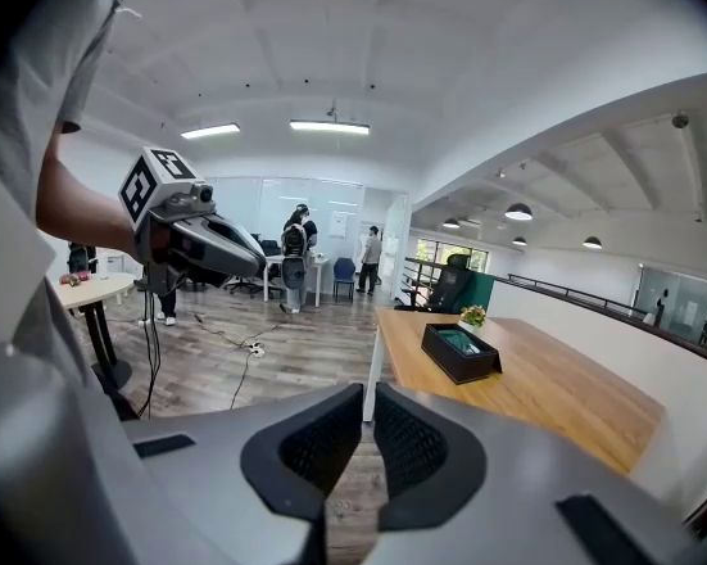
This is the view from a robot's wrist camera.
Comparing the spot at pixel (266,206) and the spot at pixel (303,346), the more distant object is the spot at pixel (266,206).
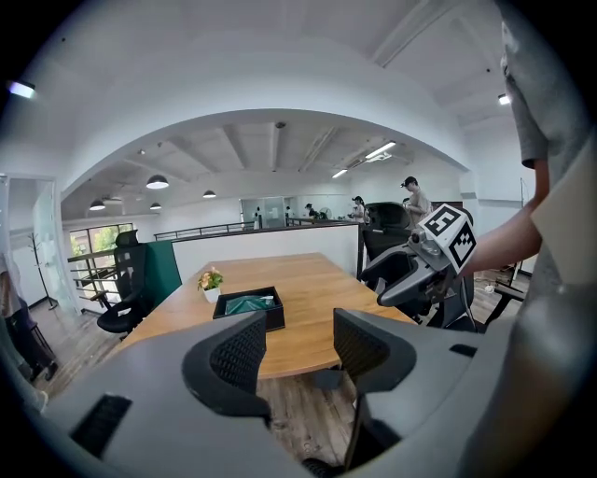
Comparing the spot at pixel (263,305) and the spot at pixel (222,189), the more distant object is the spot at pixel (222,189).
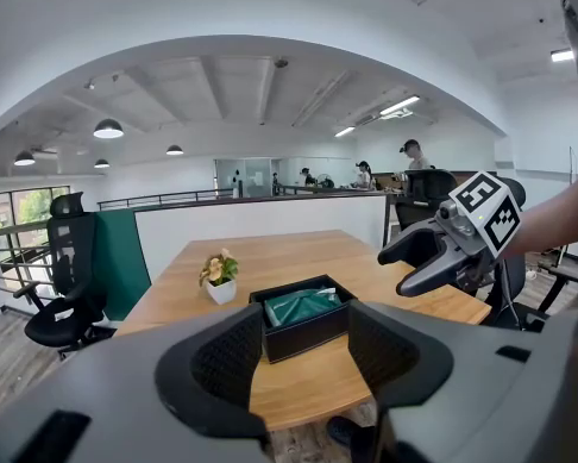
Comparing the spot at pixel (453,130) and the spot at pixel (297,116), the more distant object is the spot at pixel (297,116).
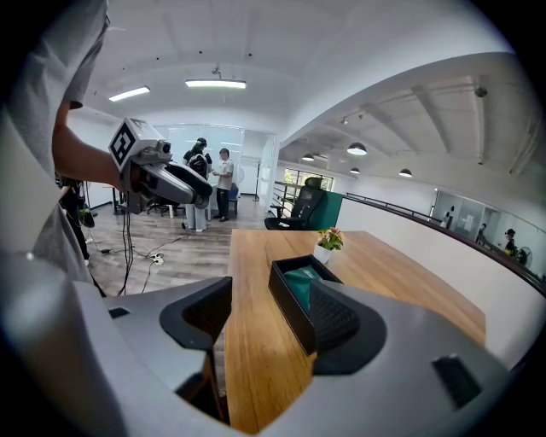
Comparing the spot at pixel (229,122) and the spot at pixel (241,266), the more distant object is the spot at pixel (229,122).
